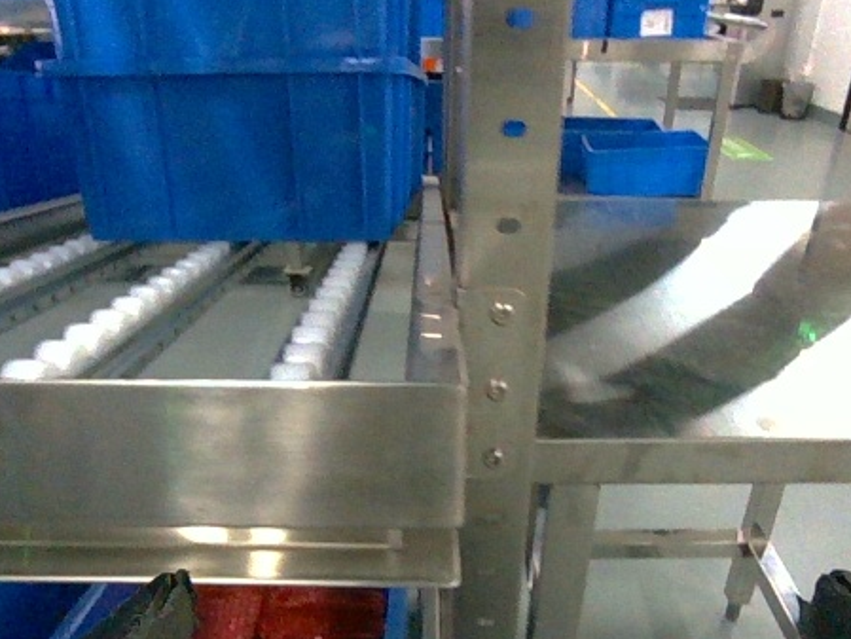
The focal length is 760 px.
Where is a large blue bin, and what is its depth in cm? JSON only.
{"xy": [294, 150], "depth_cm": 73.2}
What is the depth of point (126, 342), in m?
0.51
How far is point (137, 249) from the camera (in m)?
0.84
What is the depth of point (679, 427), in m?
0.54
